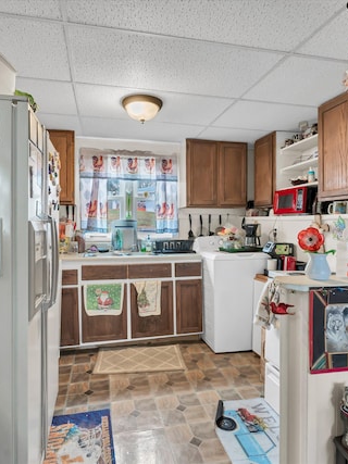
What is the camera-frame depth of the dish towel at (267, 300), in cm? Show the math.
Edge pixels: (273, 279), (262, 326)
Physical span across the view ~ 32.7 cm
Span in pixels = sqrt((273 - 262)**2 + (326 - 279)**2) = 48 px
Focal length ~ 280 px
Depth = focal length * physical span / span in pixels = 280 * 32.7 / 48 = 190.8 cm
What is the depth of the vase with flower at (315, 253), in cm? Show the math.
Edge pixels: (308, 226), (322, 280)
Physical span across the view ~ 20.6 cm
Span in pixels = sqrt((322 - 308)**2 + (280 - 226)**2) = 56 px
Depth = focal length * physical span / span in pixels = 280 * 20.6 / 56 = 103.0 cm
